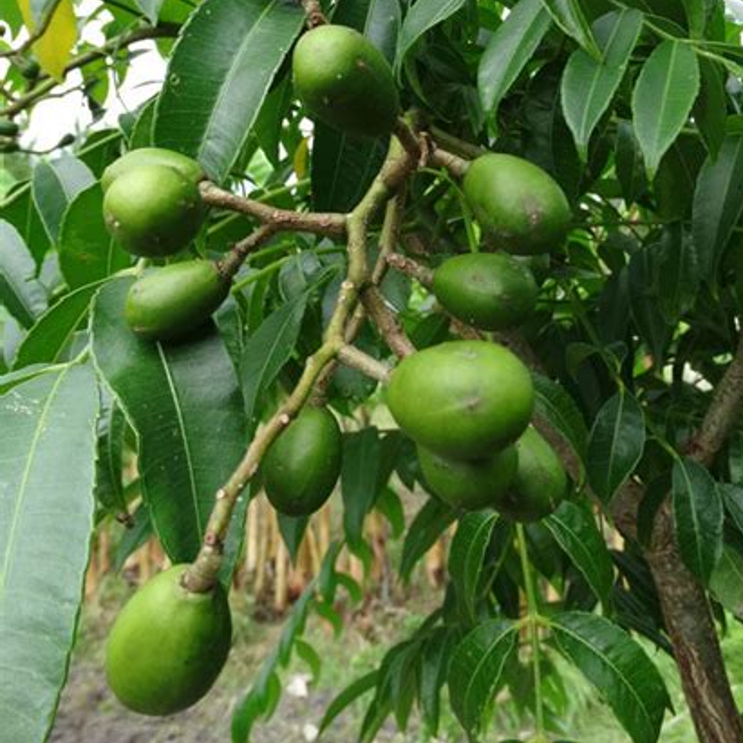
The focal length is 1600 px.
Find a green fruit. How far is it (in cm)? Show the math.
Pixel: (169, 646)
Edge pixels: (132, 711), (217, 584)
Apparent size = √((217 − 132)² + (711 − 584)²) = 153 px
Physical size ≈ 5.9 cm
Distance from the camera = focal length × physical size / apparent size = 1600 × 5.9 / 153 = 61.7 cm
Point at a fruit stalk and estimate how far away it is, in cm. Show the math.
Pixel: (313, 362)
Edge pixels: (197, 590), (393, 138)
Apparent size = √((393 − 197)² + (590 − 138)²) = 493 px
Physical size ≈ 20.7 cm
Distance from the camera = focal length × physical size / apparent size = 1600 × 20.7 / 493 = 67.2 cm
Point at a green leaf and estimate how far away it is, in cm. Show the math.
Pixel: (172, 416)
Edge pixels: (125, 279), (197, 550)
Apparent size = √((197 − 125)² + (550 − 279)²) = 280 px
Physical size ≈ 11.8 cm
Distance from the camera = focal length × physical size / apparent size = 1600 × 11.8 / 280 = 67.4 cm
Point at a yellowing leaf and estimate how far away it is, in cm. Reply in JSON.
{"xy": [60, 18], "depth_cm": 106.6}
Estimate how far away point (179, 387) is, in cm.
67.9
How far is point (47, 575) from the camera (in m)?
0.586
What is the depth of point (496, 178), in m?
0.692
